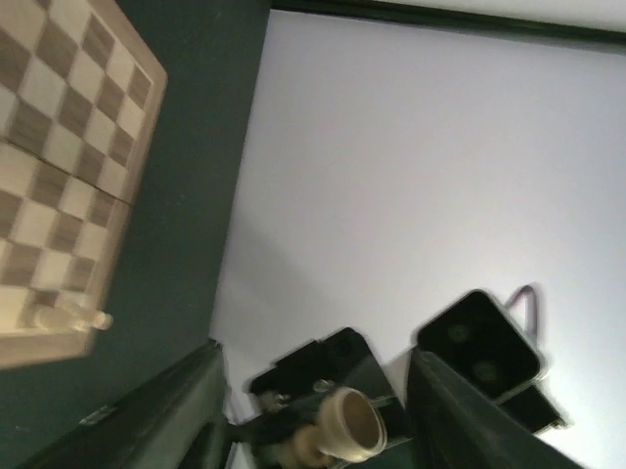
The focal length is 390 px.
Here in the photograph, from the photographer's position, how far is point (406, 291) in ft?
2.51

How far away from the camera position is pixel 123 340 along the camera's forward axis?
0.45 meters

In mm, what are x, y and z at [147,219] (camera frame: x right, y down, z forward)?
(-198, -20, 453)

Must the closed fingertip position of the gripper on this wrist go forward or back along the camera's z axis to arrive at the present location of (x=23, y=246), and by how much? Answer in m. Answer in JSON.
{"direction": "forward", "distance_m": 0.165}

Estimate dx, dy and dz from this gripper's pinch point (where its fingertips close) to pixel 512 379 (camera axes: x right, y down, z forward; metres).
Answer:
(0.078, 0.024, 0.056)

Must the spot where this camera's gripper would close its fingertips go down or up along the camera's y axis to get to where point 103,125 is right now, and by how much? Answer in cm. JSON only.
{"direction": "up", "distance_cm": 12.5}

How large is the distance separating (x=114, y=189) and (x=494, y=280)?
2.228 ft

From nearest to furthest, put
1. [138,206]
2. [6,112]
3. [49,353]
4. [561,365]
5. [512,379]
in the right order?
[512,379], [6,112], [49,353], [138,206], [561,365]

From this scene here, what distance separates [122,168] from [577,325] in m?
0.81

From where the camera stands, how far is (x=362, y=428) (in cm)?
9.1

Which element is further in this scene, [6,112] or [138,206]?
[138,206]

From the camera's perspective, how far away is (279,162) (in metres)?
0.80

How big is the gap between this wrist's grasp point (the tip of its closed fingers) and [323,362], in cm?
9.2

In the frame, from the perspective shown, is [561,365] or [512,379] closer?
[512,379]

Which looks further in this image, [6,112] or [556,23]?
[556,23]

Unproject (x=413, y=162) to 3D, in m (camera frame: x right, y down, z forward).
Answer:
(0.199, -0.149, 0.774)

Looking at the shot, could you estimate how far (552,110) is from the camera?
751 mm

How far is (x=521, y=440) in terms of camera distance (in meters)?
0.05

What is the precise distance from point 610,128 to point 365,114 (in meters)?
0.48

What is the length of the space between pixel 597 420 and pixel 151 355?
2.653 feet

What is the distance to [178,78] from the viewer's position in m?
0.47

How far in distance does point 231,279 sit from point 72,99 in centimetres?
55.6

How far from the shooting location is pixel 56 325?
0.28 meters

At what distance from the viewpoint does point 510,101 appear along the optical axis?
2.493 ft

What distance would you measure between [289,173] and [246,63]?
22.2cm

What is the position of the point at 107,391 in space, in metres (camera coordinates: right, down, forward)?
(-0.237, 0.177, 0.435)

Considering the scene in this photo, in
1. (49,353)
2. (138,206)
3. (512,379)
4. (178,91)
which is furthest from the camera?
(178,91)
